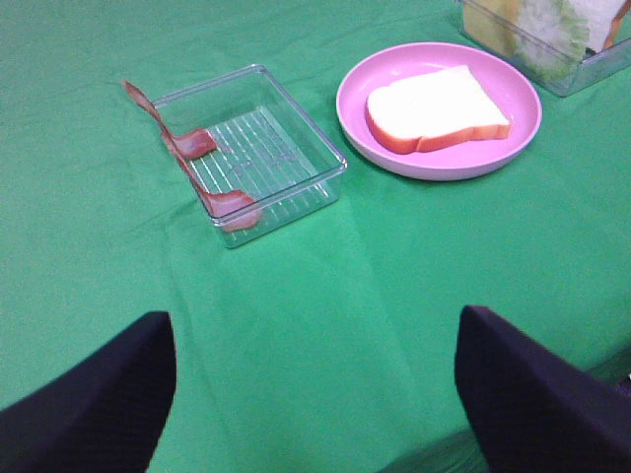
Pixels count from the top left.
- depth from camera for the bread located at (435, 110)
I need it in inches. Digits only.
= 20
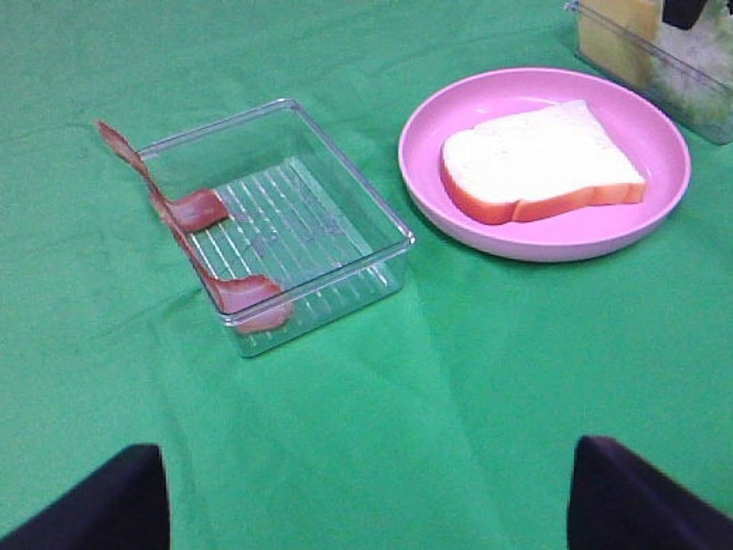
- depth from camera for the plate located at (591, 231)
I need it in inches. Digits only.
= 20
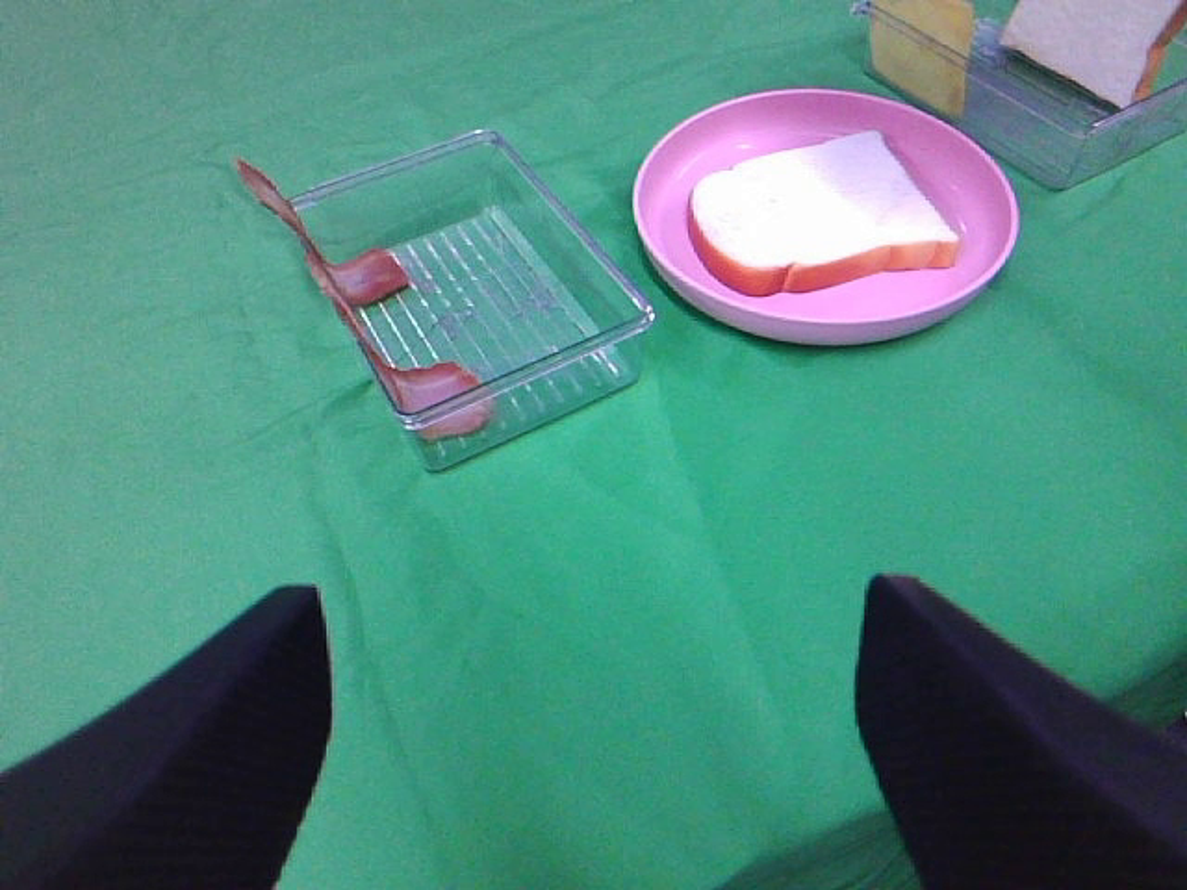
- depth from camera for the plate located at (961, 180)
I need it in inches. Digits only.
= 21
